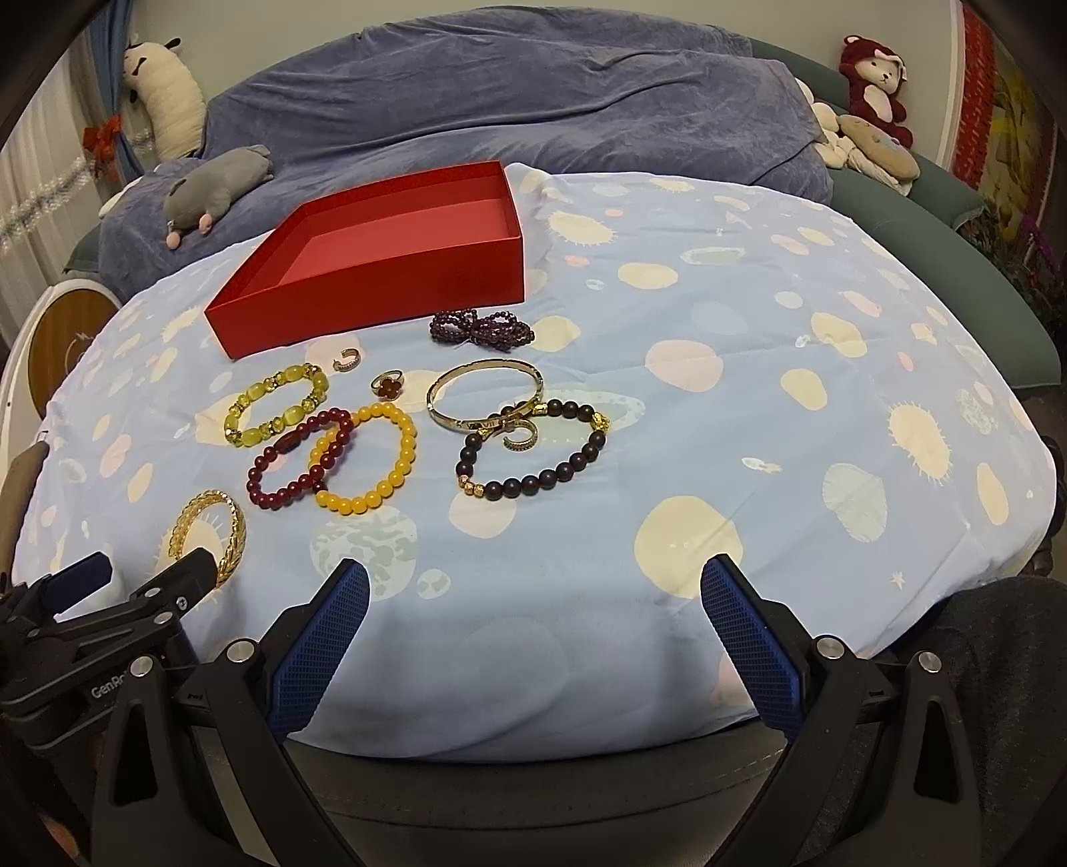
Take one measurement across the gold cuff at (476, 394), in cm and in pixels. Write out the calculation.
Actual size ≈ 6.3 cm
Endpoints: (426, 397), (542, 392)
Size in the image = √((542 − 426)² + (397 − 392)²) = 116 px
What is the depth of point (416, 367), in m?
0.236
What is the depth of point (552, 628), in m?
0.143
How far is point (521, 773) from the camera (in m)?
0.114
